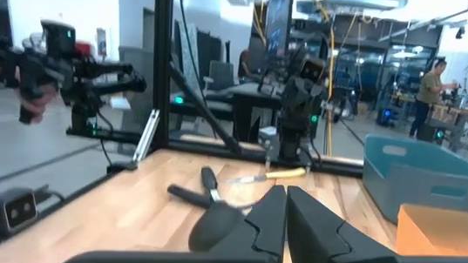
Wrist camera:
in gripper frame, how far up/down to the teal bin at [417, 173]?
15.1 centimeters down

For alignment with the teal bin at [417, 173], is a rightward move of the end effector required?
yes

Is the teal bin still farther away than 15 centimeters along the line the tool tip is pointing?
yes

